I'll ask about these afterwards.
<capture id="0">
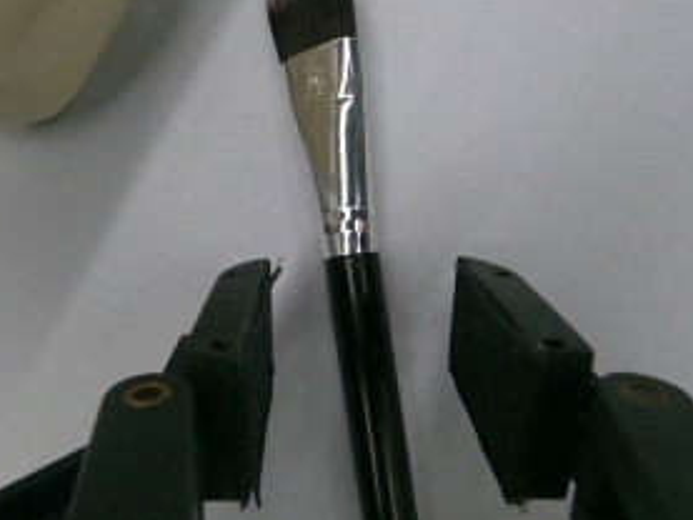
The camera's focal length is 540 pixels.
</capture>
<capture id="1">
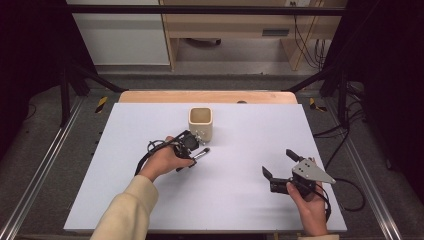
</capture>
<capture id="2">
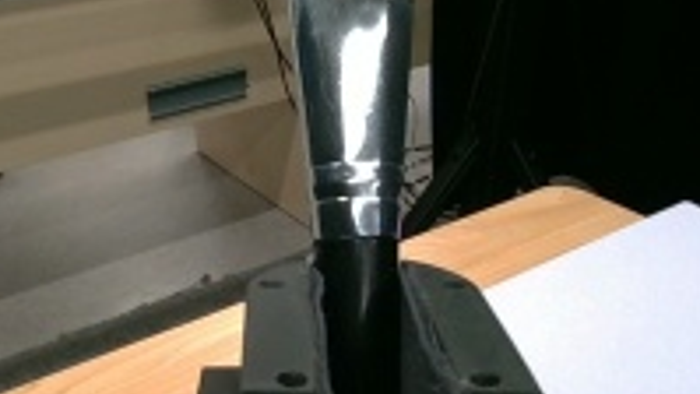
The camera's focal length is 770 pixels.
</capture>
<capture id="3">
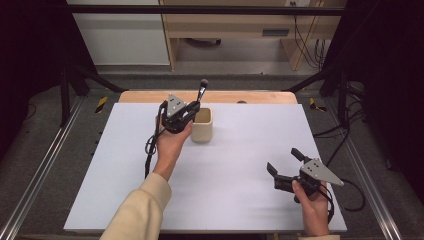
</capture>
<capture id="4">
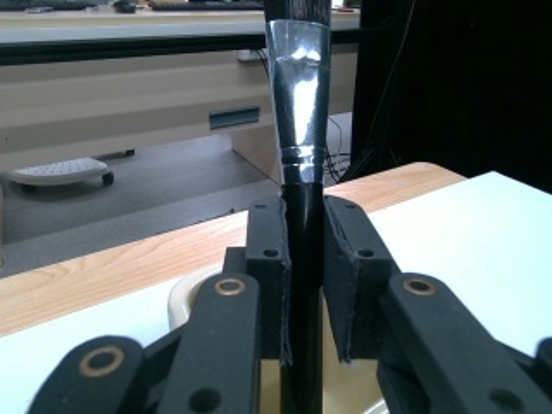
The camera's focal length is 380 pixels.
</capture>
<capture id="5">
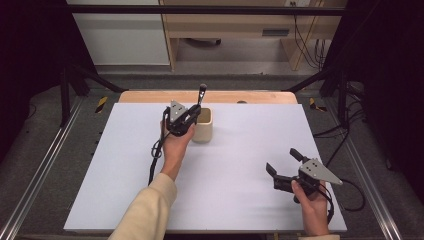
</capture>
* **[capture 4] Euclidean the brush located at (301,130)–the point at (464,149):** 133 cm
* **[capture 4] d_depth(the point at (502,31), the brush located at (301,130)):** 97 cm
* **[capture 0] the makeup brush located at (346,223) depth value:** 12 cm
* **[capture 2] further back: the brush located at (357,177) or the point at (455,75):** the point at (455,75)
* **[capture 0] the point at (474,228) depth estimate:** 12 cm
